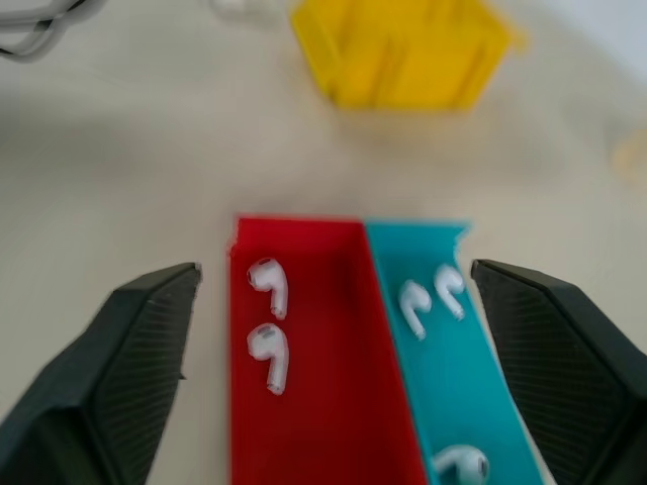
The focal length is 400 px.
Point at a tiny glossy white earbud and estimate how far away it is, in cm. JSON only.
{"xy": [414, 297], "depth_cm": 24.6}
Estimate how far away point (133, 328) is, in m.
0.066
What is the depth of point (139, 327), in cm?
6.8
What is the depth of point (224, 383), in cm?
20.6
